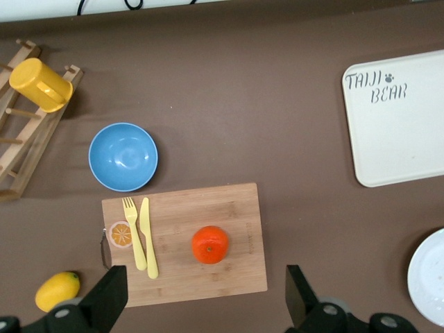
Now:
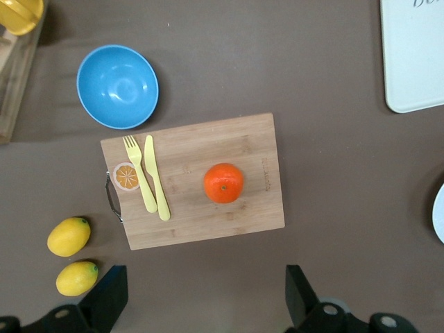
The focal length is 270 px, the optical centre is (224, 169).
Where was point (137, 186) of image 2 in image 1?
[130, 244]
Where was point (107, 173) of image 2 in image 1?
[104, 230]
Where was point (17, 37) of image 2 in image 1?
[47, 113]
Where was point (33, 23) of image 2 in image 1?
[62, 104]
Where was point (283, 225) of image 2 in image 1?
[266, 289]
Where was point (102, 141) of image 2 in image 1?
[103, 201]
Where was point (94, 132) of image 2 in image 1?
[97, 192]
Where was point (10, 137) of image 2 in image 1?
[21, 193]
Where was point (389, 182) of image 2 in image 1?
[365, 249]
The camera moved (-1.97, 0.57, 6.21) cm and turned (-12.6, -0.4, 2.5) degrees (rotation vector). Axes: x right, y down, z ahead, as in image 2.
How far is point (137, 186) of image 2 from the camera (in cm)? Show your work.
Match in image 1: (130, 244)
Lens distortion: small
With the camera's turn undone = (130, 244) rotated by (12.6, 0.4, -2.5) degrees = (137, 186)
Disparity in x = 137 - 137 = 0 px, too small to triangulate
Depth ≈ 52.5 cm
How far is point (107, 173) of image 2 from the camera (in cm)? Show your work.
Match in image 1: (104, 230)
Lens distortion: small
With the camera's turn undone = (104, 230) rotated by (12.6, 0.4, -2.5) degrees = (111, 174)
Disparity in x = 111 - 107 = 4 px, too small to triangulate
Depth ≈ 53.0 cm
